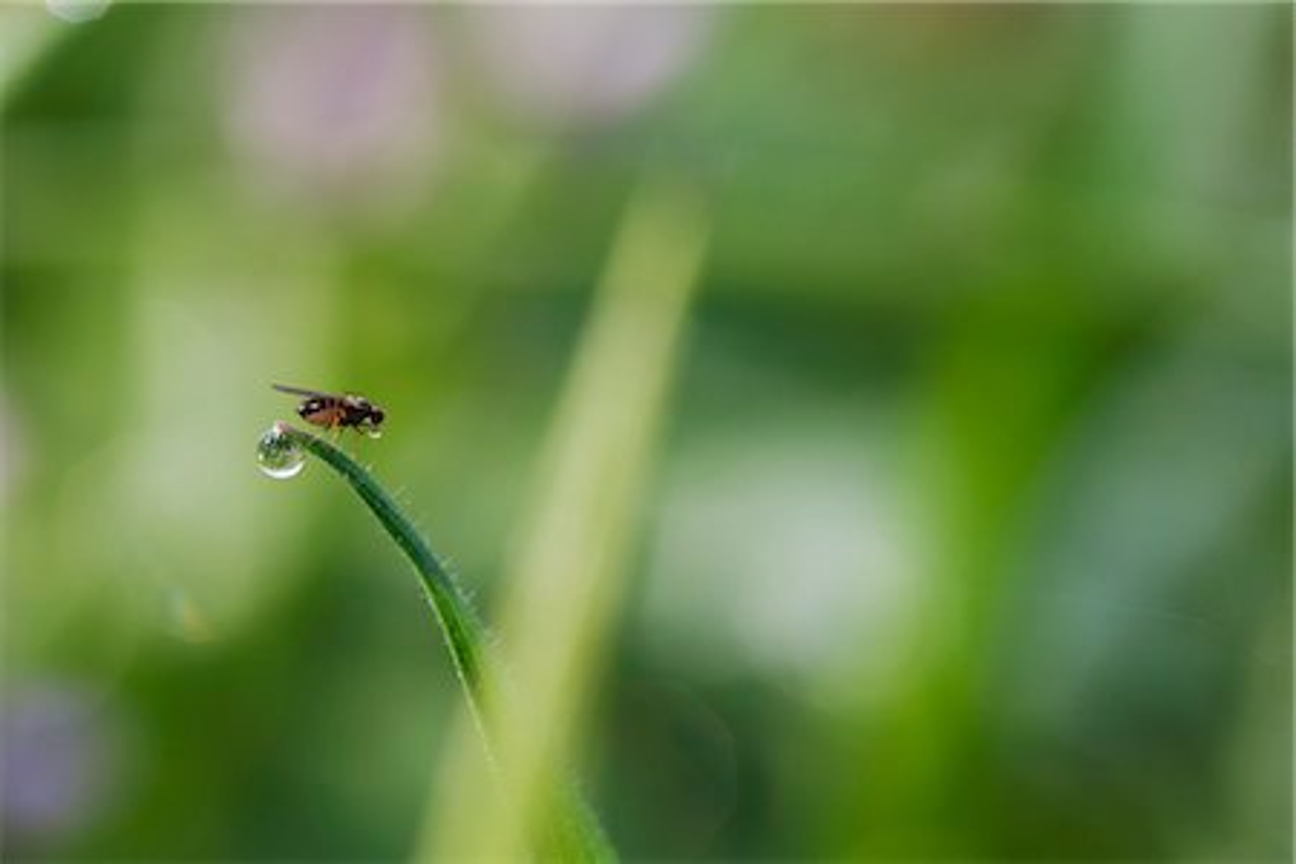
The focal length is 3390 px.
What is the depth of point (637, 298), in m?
0.21
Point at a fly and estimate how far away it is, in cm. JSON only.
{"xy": [338, 410], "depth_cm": 16.3}
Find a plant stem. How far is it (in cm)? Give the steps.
Pixel: (419, 557)
Opposite edges: (286, 424), (479, 712)
Size in the image = √((479 - 286)² + (712 - 424)²) = 347 px
True size ≈ 1.2 cm
Distance from the camera = focal length · true size / size in the image = 3390 · 1.2 / 347 = 11.7 cm
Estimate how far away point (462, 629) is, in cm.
11.7
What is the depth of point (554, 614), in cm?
17.4
